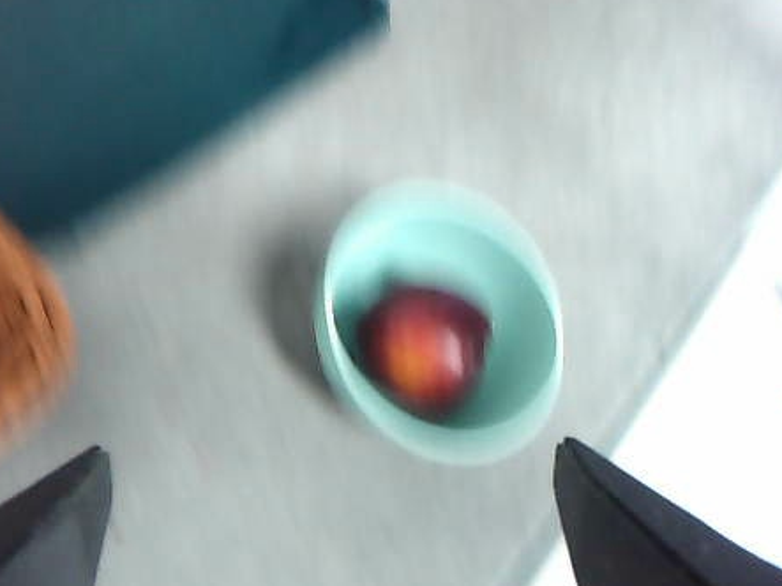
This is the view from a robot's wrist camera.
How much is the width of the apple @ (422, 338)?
Around 5.6 centimetres.
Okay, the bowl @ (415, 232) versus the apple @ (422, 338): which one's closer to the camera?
The apple.
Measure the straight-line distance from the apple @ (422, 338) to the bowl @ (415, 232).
Around 7.2 centimetres.
